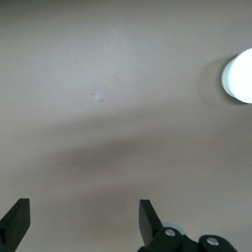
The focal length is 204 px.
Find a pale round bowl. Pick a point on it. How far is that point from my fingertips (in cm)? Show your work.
Where the fingertips would meet: pixel (84, 205), depth: about 16.4 cm
Pale round bowl: pixel (245, 75), depth: about 45.6 cm
Ahead = object depth - fingertip depth = 45.6 - 16.4 = 29.2 cm
Right of the fingertips: about 34.5 cm
Down from the fingertips: about -18.1 cm
Straight-line distance = sqrt(ahead^2 + right^2 + down^2) = sqrt(29.2^2 + 34.5^2 + (-18.1)^2) = 48.7 cm
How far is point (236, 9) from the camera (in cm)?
45.7
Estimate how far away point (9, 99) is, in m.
0.495
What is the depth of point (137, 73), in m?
0.483
